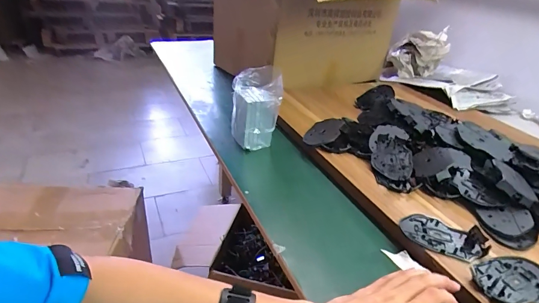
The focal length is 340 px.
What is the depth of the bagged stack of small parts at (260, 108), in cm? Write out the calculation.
Edge pixels: (257, 67), (255, 150)
Actual span ≈ 17.3 cm
Span in the image = √((257 − 255)² + (150 − 67)²) = 83 px
Depth = focal length × actual span / span in the image = 340 × 17.3 / 83 = 70.9 cm
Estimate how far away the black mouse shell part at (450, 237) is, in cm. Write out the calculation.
Edge pixels: (398, 223), (489, 249)
Actual span ≈ 13.7 cm
Span in the image = √((489 − 398)² + (249 − 223)²) = 95 px
Depth = focal length × actual span / span in the image = 340 × 13.7 / 95 = 49.0 cm
